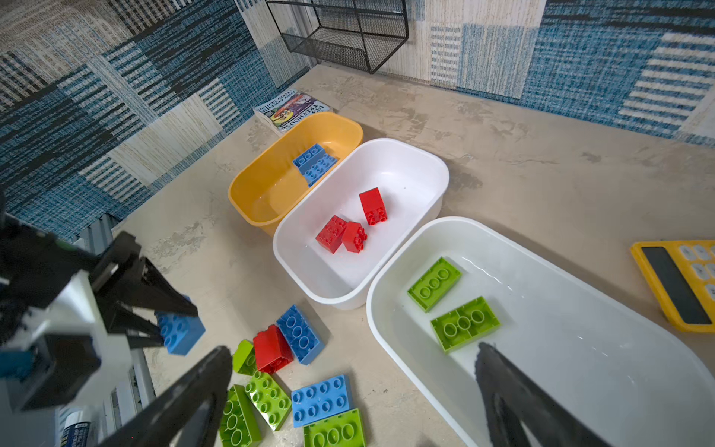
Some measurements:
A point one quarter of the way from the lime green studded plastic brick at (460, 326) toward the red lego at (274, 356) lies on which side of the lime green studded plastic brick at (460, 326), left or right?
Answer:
left
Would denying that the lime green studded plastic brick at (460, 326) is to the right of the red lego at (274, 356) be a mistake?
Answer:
yes
